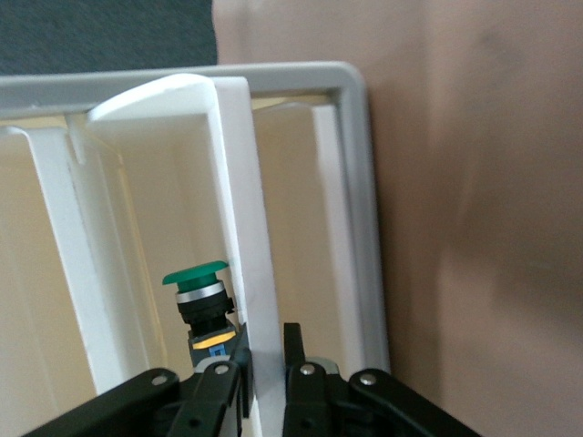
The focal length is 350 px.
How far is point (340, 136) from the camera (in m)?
0.20
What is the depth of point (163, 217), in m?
0.26
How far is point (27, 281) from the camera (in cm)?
22.4
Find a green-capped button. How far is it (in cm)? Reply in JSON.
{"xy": [199, 277], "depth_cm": 17.8}
